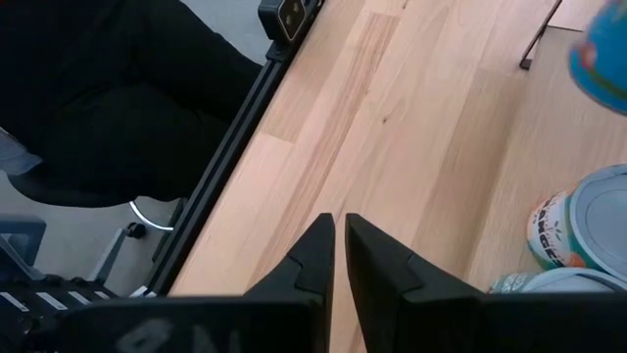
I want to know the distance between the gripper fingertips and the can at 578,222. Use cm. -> Around 14.6 centimetres.
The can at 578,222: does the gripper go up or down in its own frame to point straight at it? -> Down.
